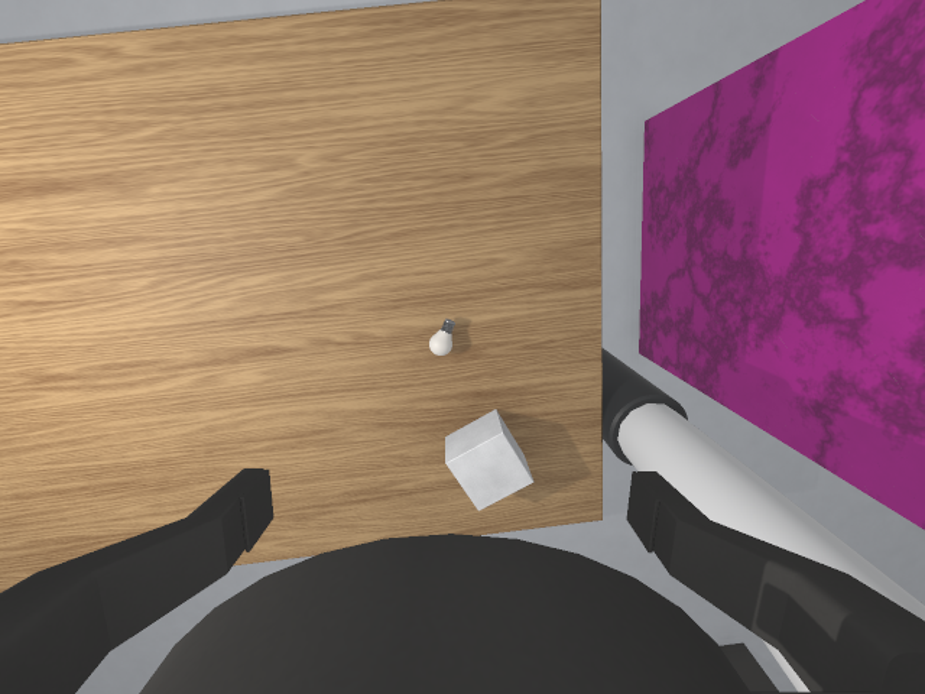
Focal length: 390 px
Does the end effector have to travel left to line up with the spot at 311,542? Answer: yes
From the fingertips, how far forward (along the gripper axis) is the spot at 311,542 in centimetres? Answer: 31.4
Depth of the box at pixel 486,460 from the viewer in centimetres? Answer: 39.5
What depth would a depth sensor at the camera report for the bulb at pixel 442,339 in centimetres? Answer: 39.2
